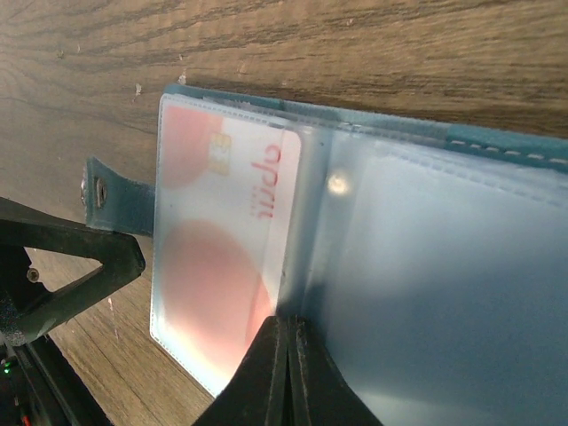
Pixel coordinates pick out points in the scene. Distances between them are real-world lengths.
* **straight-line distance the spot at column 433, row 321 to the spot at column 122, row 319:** 165mm
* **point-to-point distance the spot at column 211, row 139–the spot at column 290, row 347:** 59mm
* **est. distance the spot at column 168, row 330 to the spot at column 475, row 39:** 126mm
